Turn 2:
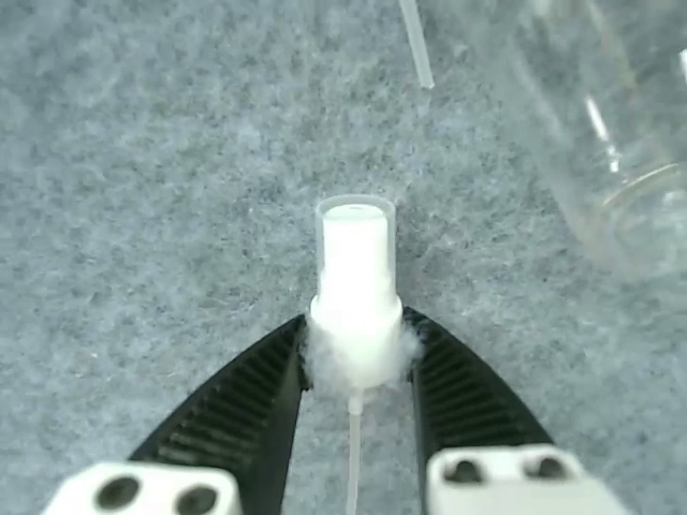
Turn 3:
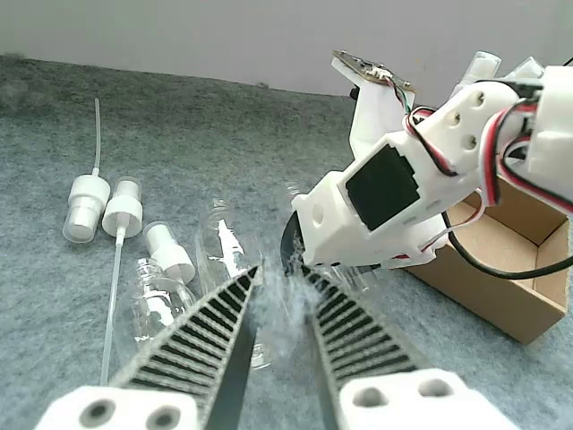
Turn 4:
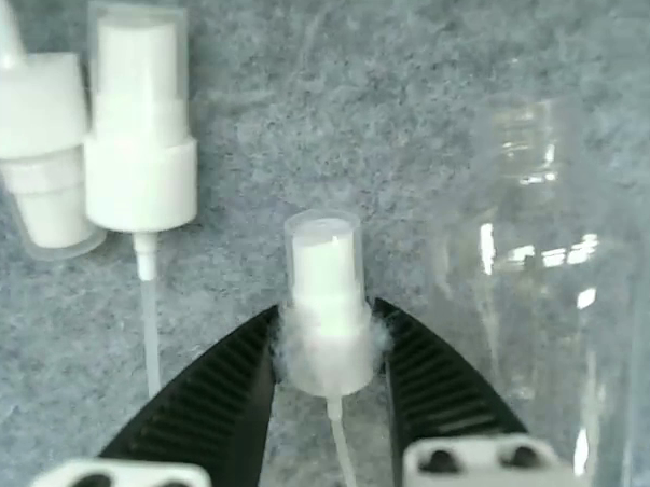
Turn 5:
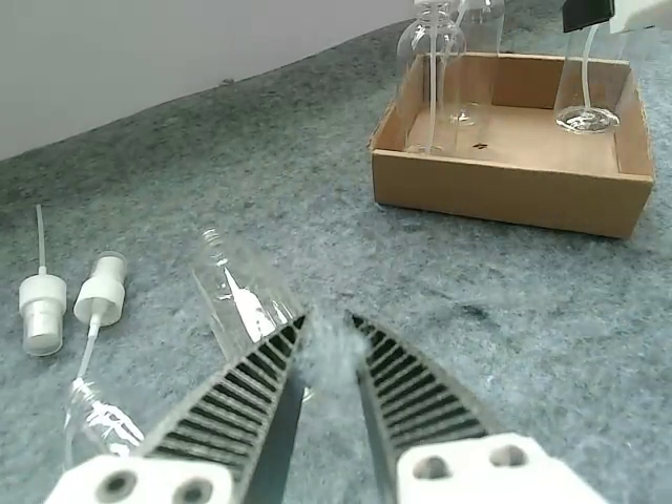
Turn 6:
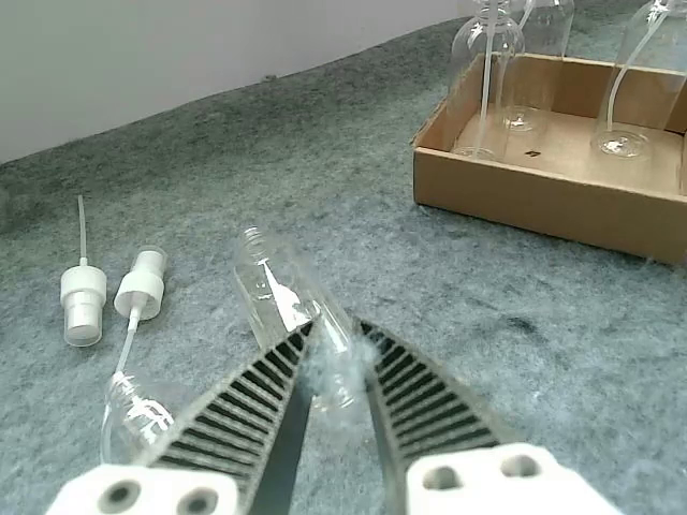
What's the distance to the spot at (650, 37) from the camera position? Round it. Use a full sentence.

The camera sees the spot at (650, 37) at a depth of 28 cm.

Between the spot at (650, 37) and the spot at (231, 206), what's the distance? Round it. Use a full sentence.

Measured in 3D, the distance from the spot at (650, 37) to the spot at (231, 206) is 27 cm.

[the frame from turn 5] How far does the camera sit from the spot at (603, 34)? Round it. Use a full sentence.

The z-distance from the camera to the spot at (603, 34) is 26 cm.

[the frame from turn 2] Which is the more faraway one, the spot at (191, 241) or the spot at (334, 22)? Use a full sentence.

When the spot at (191, 241) and the spot at (334, 22) are compared by camera distance, the farther is the spot at (191, 241).

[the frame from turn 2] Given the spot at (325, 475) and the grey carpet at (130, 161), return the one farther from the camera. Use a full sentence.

Of the spot at (325, 475) and the grey carpet at (130, 161), the more remote from the camera is the spot at (325, 475).

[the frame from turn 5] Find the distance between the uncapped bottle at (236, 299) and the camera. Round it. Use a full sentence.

From where the picture was taken, the uncapped bottle at (236, 299) is about 26 cm away.

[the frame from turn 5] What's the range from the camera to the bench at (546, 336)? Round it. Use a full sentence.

The camera is separated from the bench at (546, 336) by 23 cm.

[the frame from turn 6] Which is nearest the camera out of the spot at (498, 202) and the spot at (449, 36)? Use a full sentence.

Of the spot at (498, 202) and the spot at (449, 36), nearest the camera position is the spot at (498, 202).

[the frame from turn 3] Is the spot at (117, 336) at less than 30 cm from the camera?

Yes

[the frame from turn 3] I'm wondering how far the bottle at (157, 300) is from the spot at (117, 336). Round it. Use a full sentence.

The real-world distance between the spot at (117, 336) and the bottle at (157, 300) is approximately 3 cm.

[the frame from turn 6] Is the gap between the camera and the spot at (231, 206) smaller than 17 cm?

No

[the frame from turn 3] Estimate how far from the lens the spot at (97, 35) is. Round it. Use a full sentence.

The depth of the spot at (97, 35) is 39 cm.

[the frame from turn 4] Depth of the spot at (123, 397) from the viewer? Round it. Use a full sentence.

The estimated depth of the spot at (123, 397) from the camera is 14 cm.

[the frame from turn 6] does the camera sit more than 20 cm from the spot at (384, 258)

Yes

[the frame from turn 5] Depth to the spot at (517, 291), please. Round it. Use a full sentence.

The camera sees the spot at (517, 291) at a depth of 25 cm.

